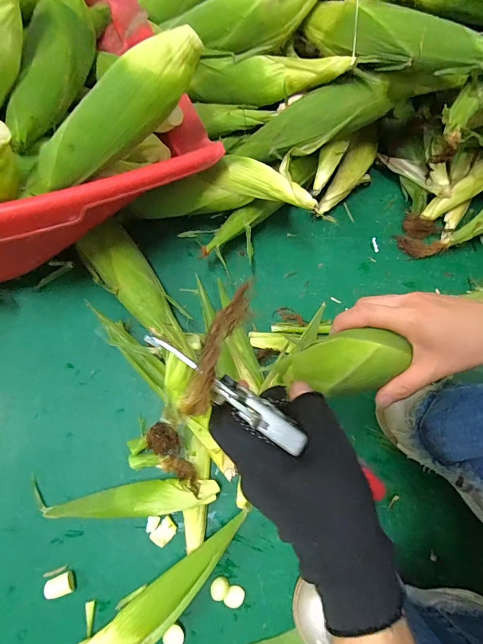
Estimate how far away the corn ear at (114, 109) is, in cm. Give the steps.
Opposite edges: (187, 25), (45, 193)
Physical size ≈ 23.2 cm
Apparent size = √((187 − 45)² + (193 − 25)²) = 220 px
Focal length ≈ 360 px
Distance = focal length × physical size / apparent size = 360 × 23.2 / 220 = 38.0 cm
